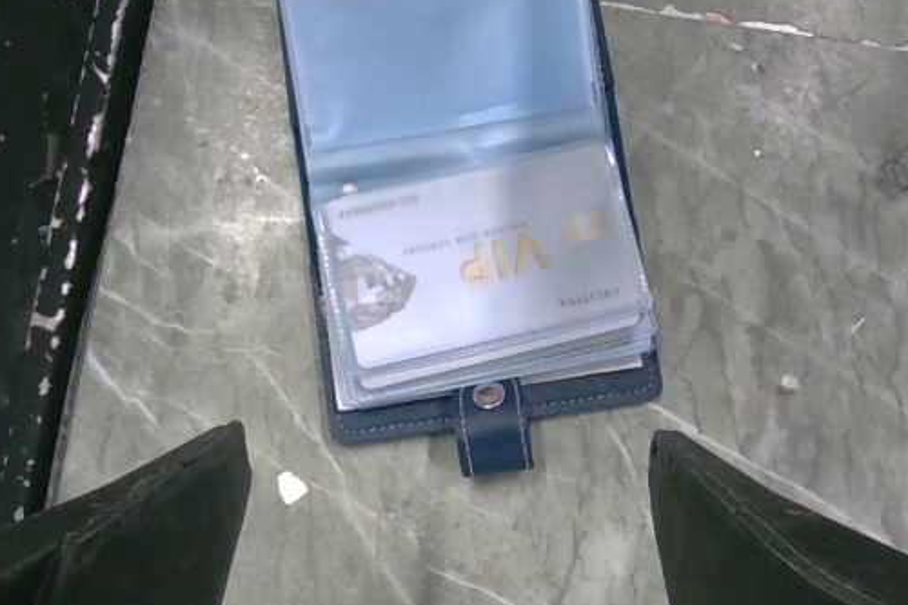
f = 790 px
L/R offset to the pale credit card at (483, 257) from the tips? In centimeters, please.
=> right 0.8
In which lateral direction, left or right, does the card holder at (494, 91) sit relative to the gripper?
=> right
What's the forward offset of the card holder at (494, 91) from the fingertips along the tool axis? In centimeters, please.
=> 13.8
How far forward until the jaws are level with the pale credit card at (483, 257)? In centimeters, please.
=> 9.3
